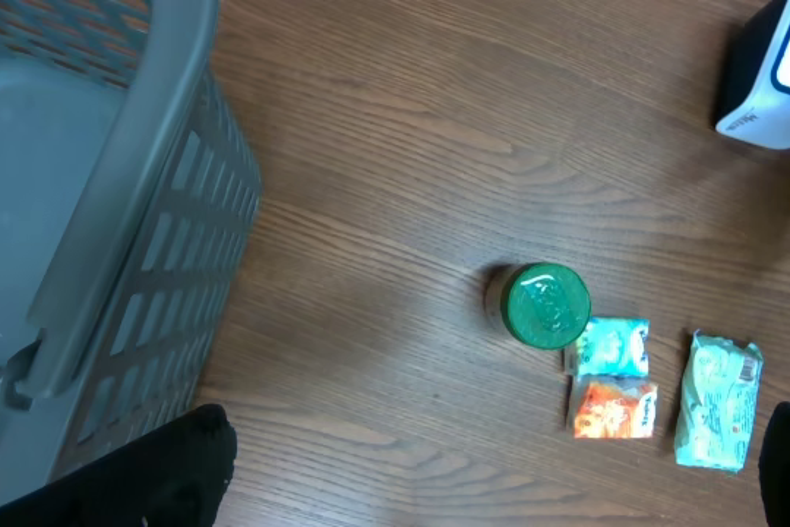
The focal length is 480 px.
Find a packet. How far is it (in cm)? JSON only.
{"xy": [724, 365], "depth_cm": 44.5}
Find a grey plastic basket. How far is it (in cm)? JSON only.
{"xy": [130, 188], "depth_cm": 13.4}
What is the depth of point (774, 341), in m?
0.479
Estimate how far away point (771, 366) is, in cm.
47.8
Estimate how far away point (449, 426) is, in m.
0.426
